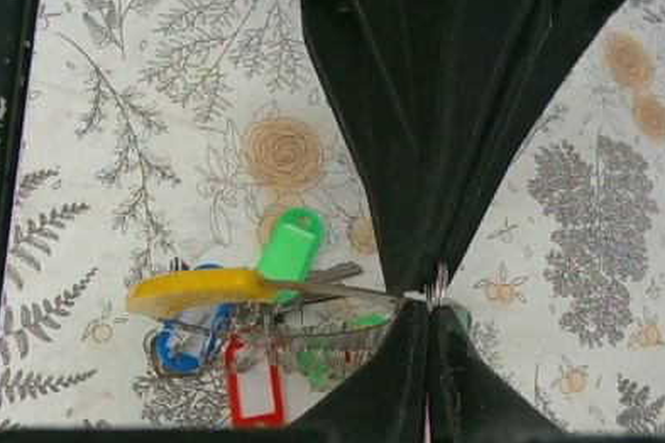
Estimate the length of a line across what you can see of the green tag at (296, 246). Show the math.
Real size ≈ 2.2 cm
Edge pixels: (271, 236), (315, 255)
Size in the image = √((315 - 271)² + (255 - 236)²) = 48 px
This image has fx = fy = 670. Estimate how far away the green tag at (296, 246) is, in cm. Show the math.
Depth = focal length · real size / size in the image = 670 · 2.2 / 48 = 30.7 cm
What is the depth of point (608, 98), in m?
0.41
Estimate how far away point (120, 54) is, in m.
0.31
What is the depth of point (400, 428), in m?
0.08
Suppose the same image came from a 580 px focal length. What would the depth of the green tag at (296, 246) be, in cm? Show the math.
Depth = focal length · real size / size in the image = 580 · 2.2 / 48 = 26.6 cm
